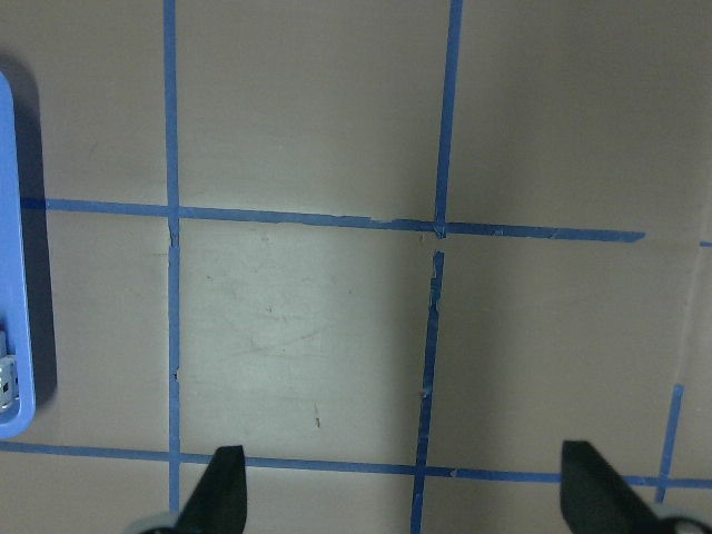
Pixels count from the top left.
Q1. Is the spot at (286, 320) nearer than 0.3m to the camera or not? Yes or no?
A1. no

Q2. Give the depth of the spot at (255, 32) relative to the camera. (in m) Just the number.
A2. 0.452

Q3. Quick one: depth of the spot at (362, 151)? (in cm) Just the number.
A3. 46.2

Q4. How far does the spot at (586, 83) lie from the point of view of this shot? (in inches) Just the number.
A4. 17.8

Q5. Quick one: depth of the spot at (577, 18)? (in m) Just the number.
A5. 0.446

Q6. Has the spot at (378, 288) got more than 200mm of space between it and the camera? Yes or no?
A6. yes

